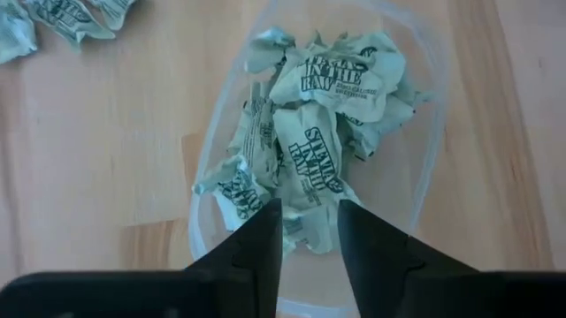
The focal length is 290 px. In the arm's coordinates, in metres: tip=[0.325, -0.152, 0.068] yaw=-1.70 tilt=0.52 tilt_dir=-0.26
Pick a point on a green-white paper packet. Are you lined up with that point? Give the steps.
Green-white paper packet: at (19, 44)
Going straight down, the gripper lands at: (305, 211)
Offset right in the image ≈ -0.162 m
Offset up in the image ≈ 0.096 m
Image right, in the arm's axes = (cos(yaw), sin(yaw)) = (cos(-1.70), sin(-1.70)) = (-0.129, -0.992)
Image up, in the arm's axes = (-sin(yaw), cos(yaw)) = (0.992, -0.129)
Move = offset right * image right + offset up * image up = -0.162 * (-0.129, -0.992) + 0.096 * (0.992, -0.129) = (0.116, 0.148) m
Goal = tip + move = (0.325, -0.152) + (0.116, 0.148) = (0.441, -0.004) m
Length of the move = sqrt(0.116^2 + 0.148^2) = 0.188 m
Lined up (within 0.02 m)? 0.188 >= 0.02, so no
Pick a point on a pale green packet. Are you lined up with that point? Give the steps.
Pale green packet: at (117, 16)
Going straight down, the gripper lands at: (305, 211)
Offset right in the image ≈ -0.106 m
Offset up in the image ≈ 0.113 m
Image right, in the arm's axes = (cos(yaw), sin(yaw)) = (cos(-1.70), sin(-1.70)) = (-0.129, -0.992)
Image up, in the arm's axes = (-sin(yaw), cos(yaw)) = (0.992, -0.129)
Move = offset right * image right + offset up * image up = -0.106 * (-0.129, -0.992) + 0.113 * (0.992, -0.129) = (0.126, 0.091) m
Goal = tip + move = (0.325, -0.152) + (0.126, 0.091) = (0.451, -0.061) m
Length of the move = sqrt(0.126^2 + 0.091^2) = 0.155 m
Lined up (within 0.02 m)? 0.155 >= 0.02, so no
